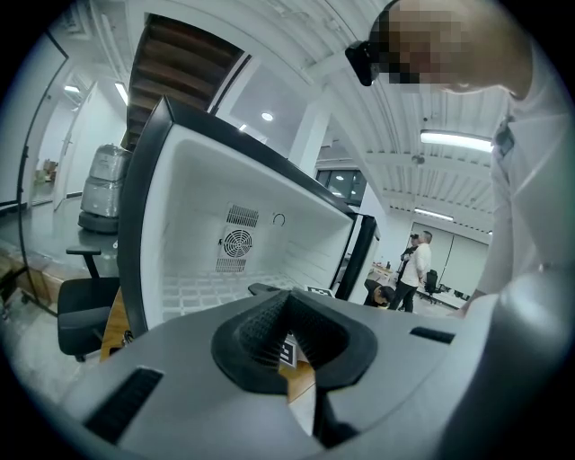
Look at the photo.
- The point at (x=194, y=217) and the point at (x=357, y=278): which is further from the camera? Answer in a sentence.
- The point at (x=357, y=278) lies farther out.
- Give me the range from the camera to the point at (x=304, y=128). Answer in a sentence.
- The depth is 136 cm.
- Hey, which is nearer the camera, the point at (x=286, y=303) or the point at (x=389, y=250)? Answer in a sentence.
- Pretty sure it's the point at (x=286, y=303).
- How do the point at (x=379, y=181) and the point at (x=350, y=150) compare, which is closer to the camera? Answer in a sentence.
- I'd say the point at (x=350, y=150).
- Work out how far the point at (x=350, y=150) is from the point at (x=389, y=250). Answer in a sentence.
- I get 433 cm.
